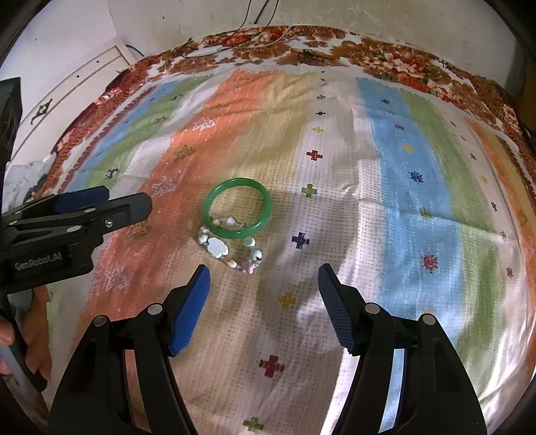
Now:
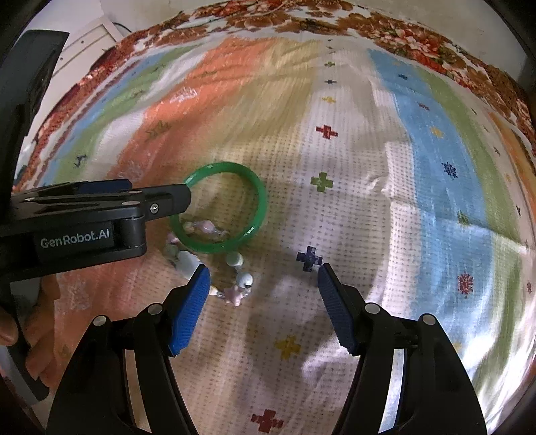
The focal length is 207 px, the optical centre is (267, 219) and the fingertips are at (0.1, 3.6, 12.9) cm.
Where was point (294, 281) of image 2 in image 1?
[290, 255]
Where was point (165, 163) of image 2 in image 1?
[194, 178]
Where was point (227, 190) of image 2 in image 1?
[243, 197]
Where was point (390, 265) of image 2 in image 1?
[359, 244]
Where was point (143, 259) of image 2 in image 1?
[179, 245]
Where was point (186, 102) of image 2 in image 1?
[206, 130]
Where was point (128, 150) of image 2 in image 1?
[159, 167]
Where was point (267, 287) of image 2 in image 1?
[271, 259]
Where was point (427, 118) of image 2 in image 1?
[401, 137]
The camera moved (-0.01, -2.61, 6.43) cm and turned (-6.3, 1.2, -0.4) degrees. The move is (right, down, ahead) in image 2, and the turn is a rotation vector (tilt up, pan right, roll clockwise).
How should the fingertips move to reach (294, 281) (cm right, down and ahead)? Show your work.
In image 1: (290, 255)
Lens distortion: small
Corrected for the turn = (290, 255) rotated by (6.3, -1.2, 0.4) degrees = (285, 232)
Parallax in y = 232 - 281 = -49 px
Pixels from centre = 232 - 219 = 13 px
Depth = (focal length * move down - pixels from centre * move ahead) / parallax = (207 * (-2.61) - 13 * 6.43) / (-49) = (-540.27 - 83.59) / (-49) = -623.86 / (-49) = 12.7 cm
Right of the camera ~ 1.7 cm
Down from the camera ~ 4.0 cm
From the fingertips = (right, down, depth) - fingertips = (1.7, 4.0, 12.7) - (0.1, 3.6, 12.9) = (1.6, 0.4, -0.2) cm
Between the fingers? yes
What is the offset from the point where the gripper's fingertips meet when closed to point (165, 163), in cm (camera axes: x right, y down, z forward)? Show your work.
In image 1: (194, 178)
Lens distortion: too large to triangulate
Estimated depth ~ 17.7 cm
Right of the camera ~ -9.8 cm
Down from the camera ~ -5.4 cm
From the fingertips = (right, down, depth) - fingertips = (-9.8, -5.4, 17.7) - (0.1, 3.6, 12.9) = (-9.9, -9.0, 4.8) cm
Between the fingers? no
